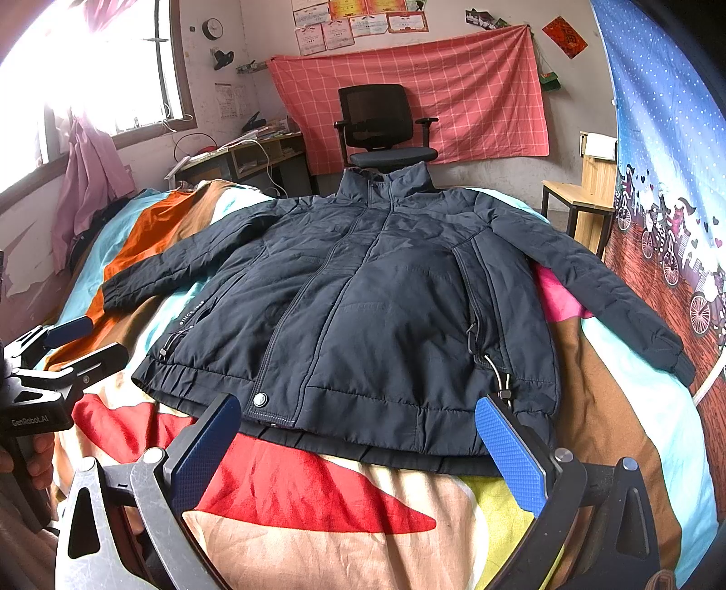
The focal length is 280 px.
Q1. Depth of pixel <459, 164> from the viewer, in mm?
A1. 1716 mm

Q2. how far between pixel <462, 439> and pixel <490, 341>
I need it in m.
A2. 0.101 m

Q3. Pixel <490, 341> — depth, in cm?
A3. 24.6 cm

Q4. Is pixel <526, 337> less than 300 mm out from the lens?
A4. yep

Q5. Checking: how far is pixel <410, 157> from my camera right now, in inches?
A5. 50.6 in

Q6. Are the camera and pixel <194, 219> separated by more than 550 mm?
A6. yep

